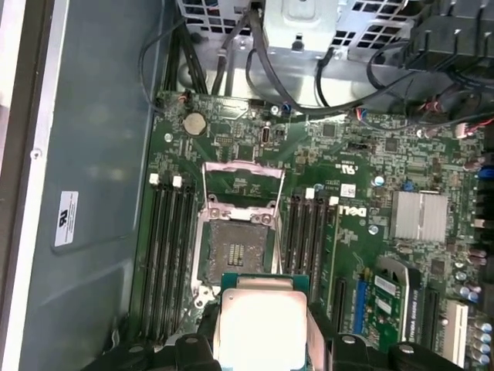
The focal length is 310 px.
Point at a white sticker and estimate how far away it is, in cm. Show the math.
Pixel: (65, 219)
Edges: (63, 245), (70, 191)
Apparent size = √((70 - 63)² + (245 - 191)²) = 54 px
Real size ≈ 3.1 cm
Distance from the camera = focal length · real size / apparent size = 310 · 3.1 / 54 = 17.8 cm
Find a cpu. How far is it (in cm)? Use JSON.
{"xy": [262, 325], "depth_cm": 14.9}
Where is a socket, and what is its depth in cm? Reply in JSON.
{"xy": [235, 249], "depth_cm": 27.4}
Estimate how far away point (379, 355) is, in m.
0.105
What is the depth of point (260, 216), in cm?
27.2
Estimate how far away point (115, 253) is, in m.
0.239
